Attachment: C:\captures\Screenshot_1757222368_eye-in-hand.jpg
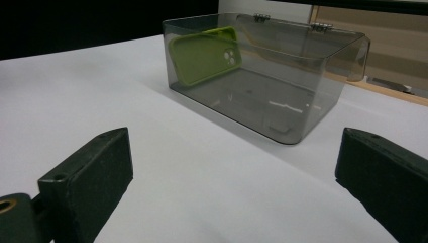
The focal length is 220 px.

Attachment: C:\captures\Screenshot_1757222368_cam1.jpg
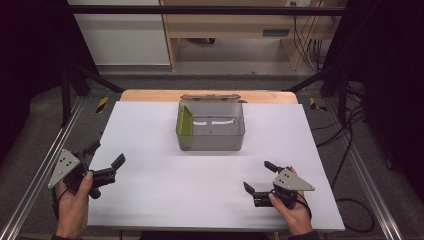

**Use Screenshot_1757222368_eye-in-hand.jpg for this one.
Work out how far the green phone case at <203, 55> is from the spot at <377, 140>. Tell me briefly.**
Somewhere around 8.7 inches.

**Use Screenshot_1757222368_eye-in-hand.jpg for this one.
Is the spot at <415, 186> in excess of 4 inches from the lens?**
no

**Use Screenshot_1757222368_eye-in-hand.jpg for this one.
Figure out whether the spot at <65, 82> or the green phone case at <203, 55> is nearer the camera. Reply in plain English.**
The green phone case at <203, 55>, by the look of it.

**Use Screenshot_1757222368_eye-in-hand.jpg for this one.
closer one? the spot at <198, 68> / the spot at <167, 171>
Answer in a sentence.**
That's the spot at <167, 171>.

